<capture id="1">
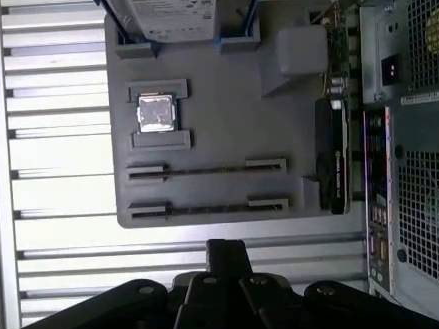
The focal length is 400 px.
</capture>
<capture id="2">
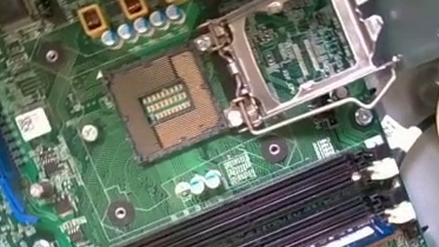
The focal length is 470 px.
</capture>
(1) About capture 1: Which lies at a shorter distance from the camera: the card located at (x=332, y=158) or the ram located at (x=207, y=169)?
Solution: The card is nearer the lens.
